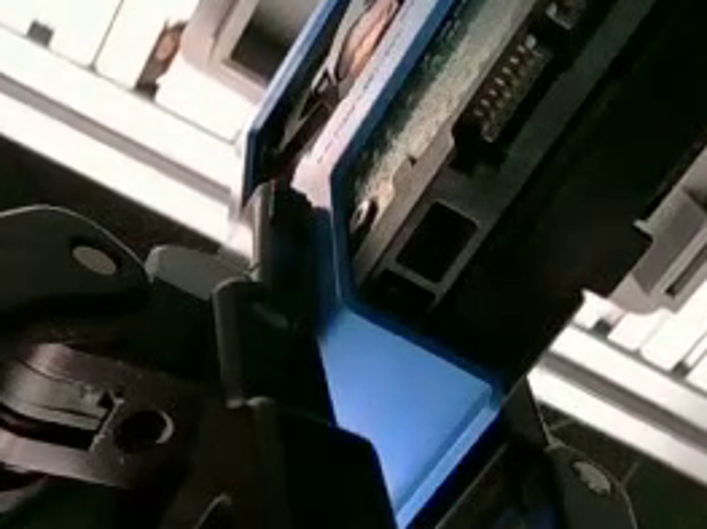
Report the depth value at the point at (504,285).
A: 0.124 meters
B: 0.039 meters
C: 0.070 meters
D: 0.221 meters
A
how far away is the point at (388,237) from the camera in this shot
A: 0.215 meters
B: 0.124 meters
B
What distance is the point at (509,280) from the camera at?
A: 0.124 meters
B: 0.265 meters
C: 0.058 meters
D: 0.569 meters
A
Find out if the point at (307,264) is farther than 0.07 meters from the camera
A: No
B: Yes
B
